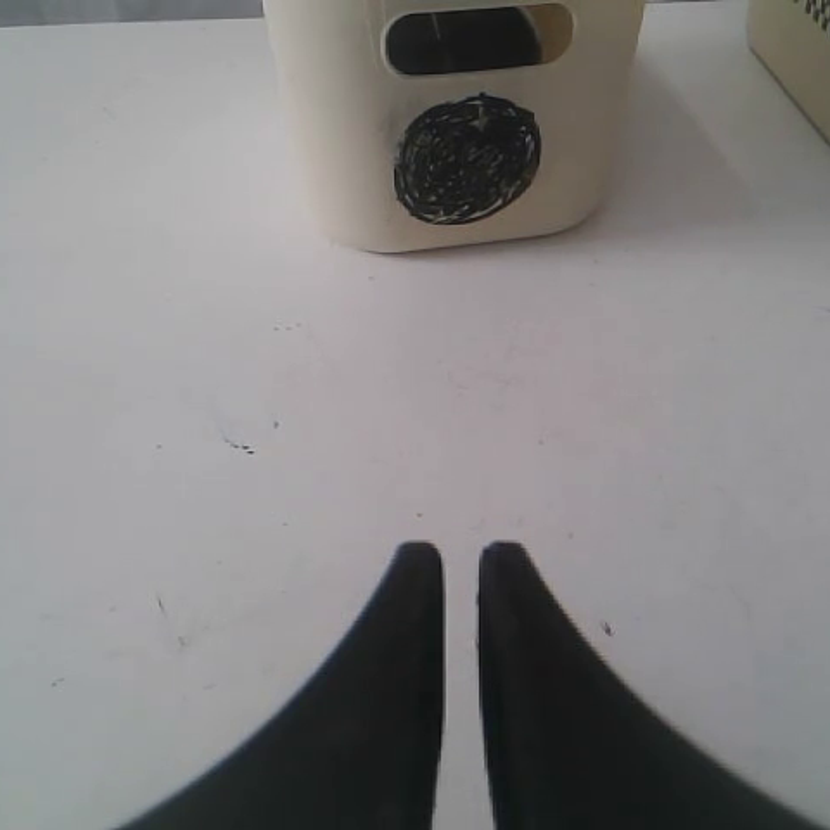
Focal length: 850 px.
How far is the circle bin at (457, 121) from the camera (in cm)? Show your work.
True size ≈ 14.8 cm
Opposite edges: (289, 126), (618, 126)
Size in pixels = 618 - 289 = 329 px
Distance = focal length × true size / size in pixels = 850 × 14.8 / 329 = 38.2 cm
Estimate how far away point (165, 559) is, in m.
0.280
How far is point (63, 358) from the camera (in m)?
0.358
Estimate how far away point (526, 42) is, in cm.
34.9
